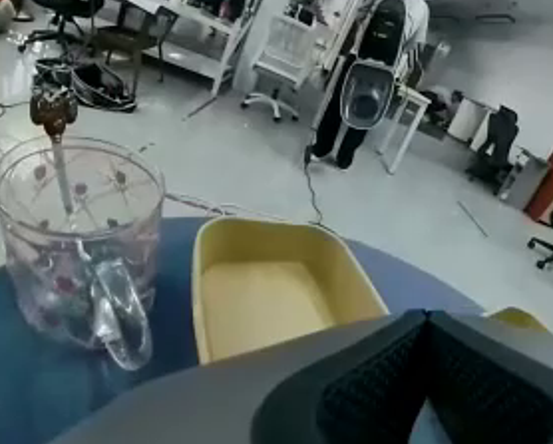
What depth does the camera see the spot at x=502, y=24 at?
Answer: 3.411 meters
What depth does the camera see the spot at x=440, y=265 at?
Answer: 1.514 meters
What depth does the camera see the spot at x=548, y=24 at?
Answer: 2.518 meters
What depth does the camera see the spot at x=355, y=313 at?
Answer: 0.218 meters
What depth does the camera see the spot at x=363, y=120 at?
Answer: 1.779 meters
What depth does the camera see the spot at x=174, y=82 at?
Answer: 2.630 meters
